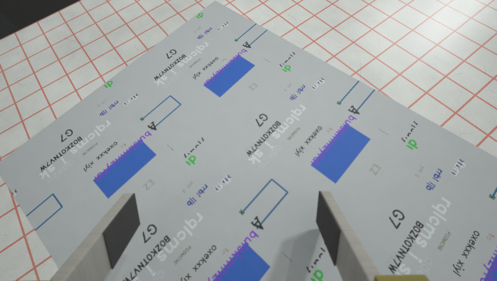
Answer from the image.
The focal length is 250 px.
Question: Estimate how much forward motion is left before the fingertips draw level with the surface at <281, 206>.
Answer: approximately 0.4 inches

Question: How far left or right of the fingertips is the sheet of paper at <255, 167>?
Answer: right 0.6 inches

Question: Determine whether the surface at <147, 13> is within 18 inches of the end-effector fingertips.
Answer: yep

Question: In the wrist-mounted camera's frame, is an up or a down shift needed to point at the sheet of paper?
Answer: up

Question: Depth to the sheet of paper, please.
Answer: approximately 6.1 inches

